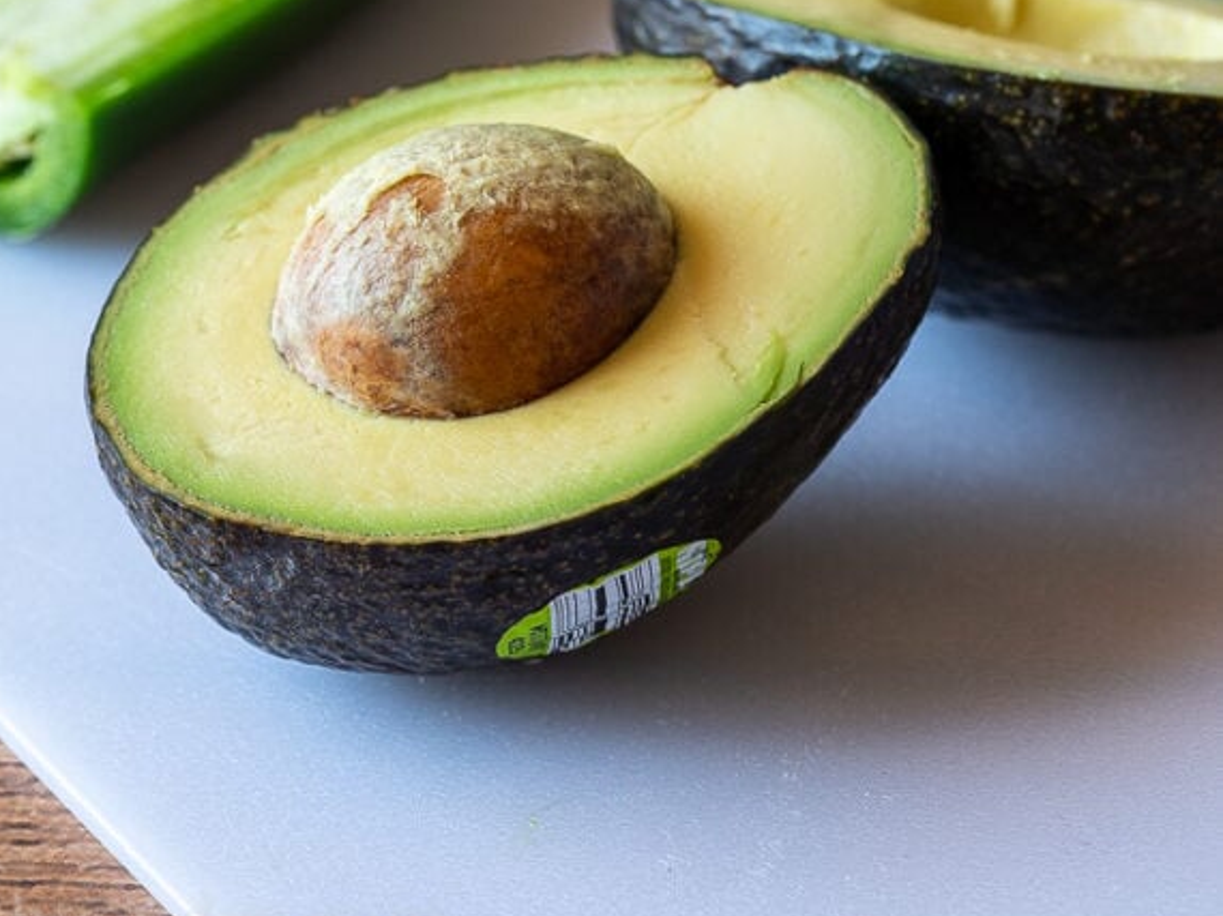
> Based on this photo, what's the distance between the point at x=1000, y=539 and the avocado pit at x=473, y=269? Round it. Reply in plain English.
Going straight from the point at x=1000, y=539 to the avocado pit at x=473, y=269 covers 3 in.
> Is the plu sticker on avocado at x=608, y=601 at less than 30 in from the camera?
yep
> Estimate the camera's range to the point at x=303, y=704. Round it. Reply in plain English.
The camera's distance to the point at x=303, y=704 comes out to 16 in.
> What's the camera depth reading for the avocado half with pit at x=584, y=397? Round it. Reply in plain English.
The avocado half with pit at x=584, y=397 has a depth from the camera of 15 in.
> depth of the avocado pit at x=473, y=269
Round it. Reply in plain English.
The scene depth at the avocado pit at x=473, y=269 is 15 in.
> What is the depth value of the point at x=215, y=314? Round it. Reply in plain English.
The point at x=215, y=314 sits 15 in from the camera.
